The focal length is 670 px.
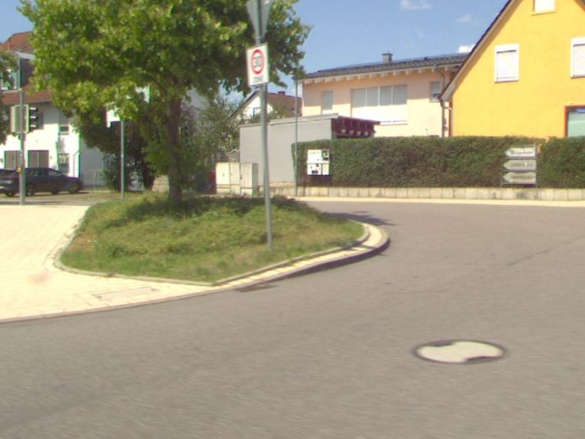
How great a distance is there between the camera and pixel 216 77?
53.7 feet

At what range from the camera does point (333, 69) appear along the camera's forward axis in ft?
133

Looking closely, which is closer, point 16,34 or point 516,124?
point 516,124

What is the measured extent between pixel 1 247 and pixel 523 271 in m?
10.6

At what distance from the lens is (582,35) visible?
26195 millimetres

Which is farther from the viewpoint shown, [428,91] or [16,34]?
[16,34]

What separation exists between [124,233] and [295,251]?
151 inches

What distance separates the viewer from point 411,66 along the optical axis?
34.2 meters

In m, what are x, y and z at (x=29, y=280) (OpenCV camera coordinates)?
(-3.83, 0.83, 10.57)

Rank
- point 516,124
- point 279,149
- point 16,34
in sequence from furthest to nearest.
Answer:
1. point 16,34
2. point 279,149
3. point 516,124

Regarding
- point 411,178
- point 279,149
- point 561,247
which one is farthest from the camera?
point 279,149

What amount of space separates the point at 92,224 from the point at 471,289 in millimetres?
9334

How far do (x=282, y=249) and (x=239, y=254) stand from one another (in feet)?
2.23

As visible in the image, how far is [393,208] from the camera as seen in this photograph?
68.6 feet

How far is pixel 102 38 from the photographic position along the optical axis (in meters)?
14.4

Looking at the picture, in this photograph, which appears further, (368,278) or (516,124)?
(516,124)

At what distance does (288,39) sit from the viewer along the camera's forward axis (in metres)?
15.1

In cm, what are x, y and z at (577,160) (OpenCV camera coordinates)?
(986, -194, 2212)

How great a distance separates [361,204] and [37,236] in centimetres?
1175

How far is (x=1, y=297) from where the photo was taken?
9367mm

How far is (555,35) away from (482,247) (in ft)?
61.4

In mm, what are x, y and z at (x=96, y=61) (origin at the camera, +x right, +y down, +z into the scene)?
(-3893, -3087, 13971)

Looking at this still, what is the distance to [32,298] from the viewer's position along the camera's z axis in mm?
9236
